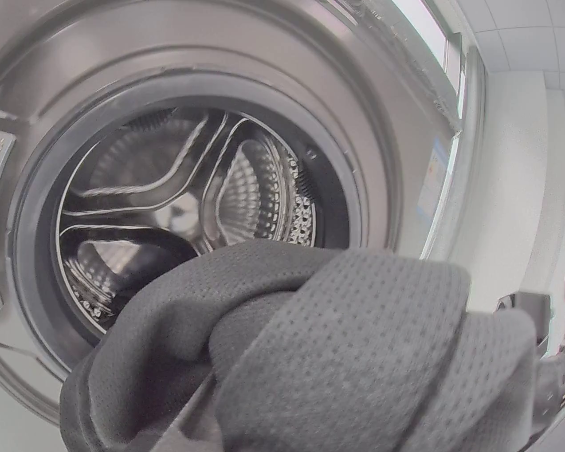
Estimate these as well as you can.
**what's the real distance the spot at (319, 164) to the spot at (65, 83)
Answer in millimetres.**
214 mm

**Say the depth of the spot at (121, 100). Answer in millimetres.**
111 mm

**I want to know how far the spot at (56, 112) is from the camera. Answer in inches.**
3.7 in

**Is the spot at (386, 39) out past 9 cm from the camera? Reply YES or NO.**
YES

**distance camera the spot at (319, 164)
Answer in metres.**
0.219 m

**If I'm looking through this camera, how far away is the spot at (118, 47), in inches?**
4.1 in

